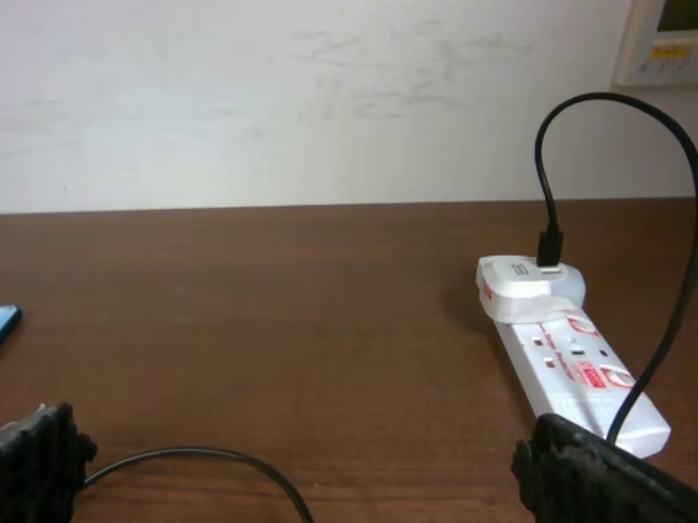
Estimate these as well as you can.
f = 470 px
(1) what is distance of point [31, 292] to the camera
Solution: 0.442 m
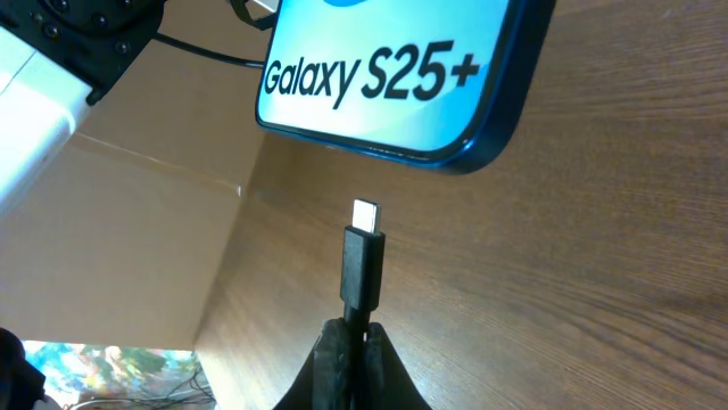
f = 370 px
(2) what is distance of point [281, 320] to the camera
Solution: 0.586 m
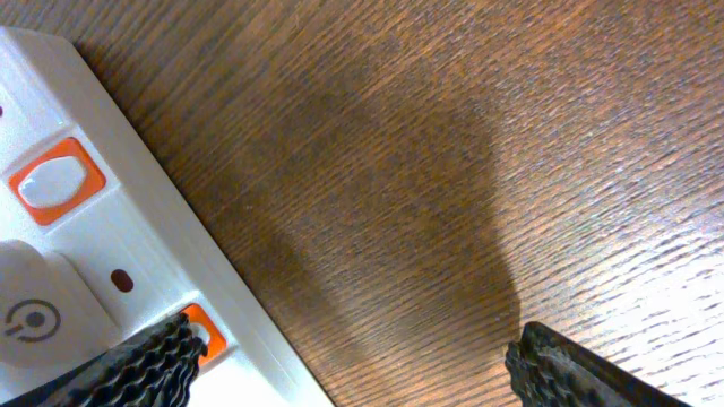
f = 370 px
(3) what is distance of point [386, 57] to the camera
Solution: 0.092 m
